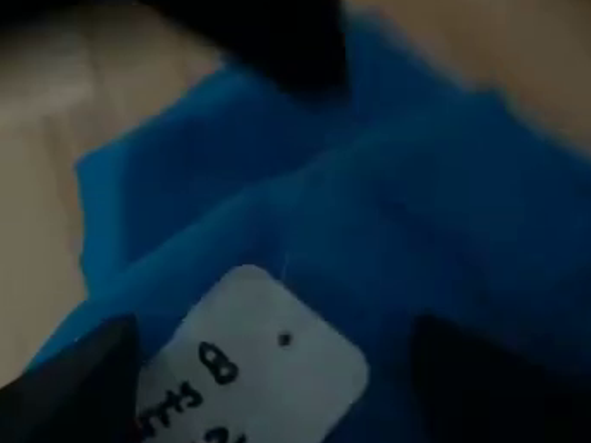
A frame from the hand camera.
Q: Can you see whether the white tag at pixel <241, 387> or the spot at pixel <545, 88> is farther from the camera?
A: spot at pixel <545, 88>
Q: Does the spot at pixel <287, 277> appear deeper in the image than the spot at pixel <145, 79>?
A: No
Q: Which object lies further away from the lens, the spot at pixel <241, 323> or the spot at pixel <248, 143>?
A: spot at pixel <248, 143>
